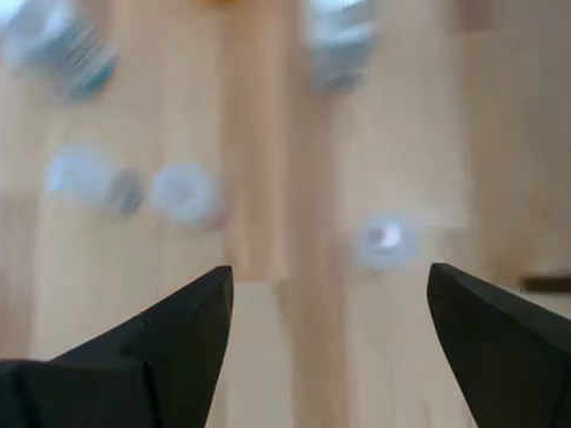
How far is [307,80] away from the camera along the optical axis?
0.288m

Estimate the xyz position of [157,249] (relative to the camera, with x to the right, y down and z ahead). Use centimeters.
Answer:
(-8.9, 2.5, 27.2)

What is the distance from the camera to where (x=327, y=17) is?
21.5cm

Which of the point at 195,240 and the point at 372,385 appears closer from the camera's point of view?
the point at 372,385

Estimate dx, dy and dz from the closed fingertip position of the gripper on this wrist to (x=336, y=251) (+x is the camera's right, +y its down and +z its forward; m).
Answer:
(0.022, 0.006, 0.155)

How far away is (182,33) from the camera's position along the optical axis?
0.302 m

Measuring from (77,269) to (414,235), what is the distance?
23.5 cm

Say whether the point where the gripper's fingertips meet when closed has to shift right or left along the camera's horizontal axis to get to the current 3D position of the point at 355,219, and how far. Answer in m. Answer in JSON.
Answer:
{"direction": "right", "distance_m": 0.035}

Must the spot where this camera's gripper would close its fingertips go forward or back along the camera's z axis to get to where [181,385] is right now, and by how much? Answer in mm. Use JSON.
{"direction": "back", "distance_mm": 38}

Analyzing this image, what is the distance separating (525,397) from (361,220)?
0.201 m

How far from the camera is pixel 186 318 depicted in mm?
73

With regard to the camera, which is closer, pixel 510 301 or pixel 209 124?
pixel 510 301

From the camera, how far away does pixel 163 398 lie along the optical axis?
0.064m

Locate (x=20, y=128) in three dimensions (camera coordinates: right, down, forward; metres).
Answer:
(-0.200, -0.064, 0.296)

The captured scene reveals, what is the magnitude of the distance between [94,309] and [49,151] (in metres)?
0.123

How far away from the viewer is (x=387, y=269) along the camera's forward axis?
25.9cm

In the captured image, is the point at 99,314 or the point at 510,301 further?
the point at 99,314

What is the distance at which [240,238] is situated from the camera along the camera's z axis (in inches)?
10.61

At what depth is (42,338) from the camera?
267mm

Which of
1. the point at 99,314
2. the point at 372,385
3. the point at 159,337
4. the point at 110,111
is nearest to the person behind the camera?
the point at 159,337

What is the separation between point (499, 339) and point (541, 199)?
0.231 metres

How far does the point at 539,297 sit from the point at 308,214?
16.1 cm

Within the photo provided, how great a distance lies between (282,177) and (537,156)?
0.583 ft

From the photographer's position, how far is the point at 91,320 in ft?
0.874

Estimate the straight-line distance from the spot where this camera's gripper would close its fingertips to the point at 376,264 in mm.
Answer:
159

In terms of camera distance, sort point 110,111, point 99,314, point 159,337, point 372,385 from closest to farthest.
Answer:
1. point 159,337
2. point 372,385
3. point 99,314
4. point 110,111

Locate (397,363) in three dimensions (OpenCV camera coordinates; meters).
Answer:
(0.073, 0.096, 0.247)
